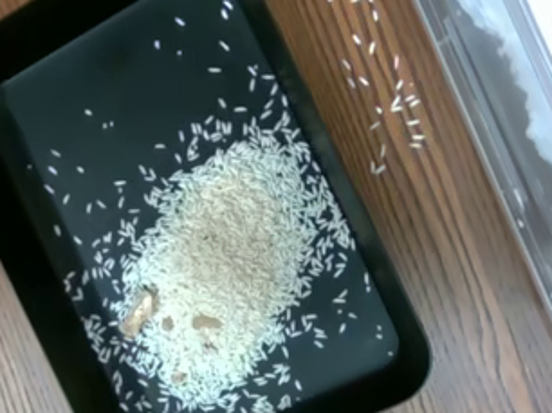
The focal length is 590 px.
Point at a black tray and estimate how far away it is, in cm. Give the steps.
Location: (33, 89)
Edge pixels: (19, 293), (329, 143)
Size in the image = √((329 − 19)² + (293 − 143)²) = 344 px
True size ≈ 19.8 cm
Depth = focal length × true size / size in the image = 590 × 19.8 / 344 = 34.0 cm
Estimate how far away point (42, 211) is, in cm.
35.6
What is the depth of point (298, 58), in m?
0.324
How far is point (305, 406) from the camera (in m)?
0.338
